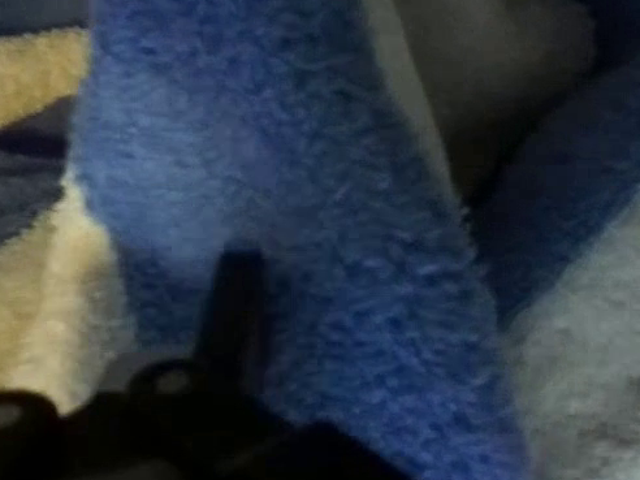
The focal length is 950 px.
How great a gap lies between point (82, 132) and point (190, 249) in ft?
0.091

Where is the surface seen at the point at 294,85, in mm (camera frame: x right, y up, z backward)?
(-4, 24, -146)

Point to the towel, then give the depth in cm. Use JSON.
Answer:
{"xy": [273, 117], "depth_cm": 14.8}

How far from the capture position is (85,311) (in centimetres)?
16.8

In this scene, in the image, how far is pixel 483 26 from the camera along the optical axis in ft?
0.599

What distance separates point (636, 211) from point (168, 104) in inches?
3.18

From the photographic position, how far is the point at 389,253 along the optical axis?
146mm

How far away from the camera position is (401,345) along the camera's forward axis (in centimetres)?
14.8

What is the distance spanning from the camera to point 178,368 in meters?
0.119

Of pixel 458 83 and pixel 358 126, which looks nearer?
pixel 358 126

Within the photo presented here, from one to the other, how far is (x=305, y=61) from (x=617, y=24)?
79 millimetres

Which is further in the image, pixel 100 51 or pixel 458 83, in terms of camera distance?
pixel 458 83

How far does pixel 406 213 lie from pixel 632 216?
43 millimetres

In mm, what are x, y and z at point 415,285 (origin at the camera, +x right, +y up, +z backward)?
(15, -7, -146)

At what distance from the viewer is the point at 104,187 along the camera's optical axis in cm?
16.6

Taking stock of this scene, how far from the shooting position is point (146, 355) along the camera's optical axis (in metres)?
0.154

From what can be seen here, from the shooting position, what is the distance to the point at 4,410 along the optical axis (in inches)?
4.30
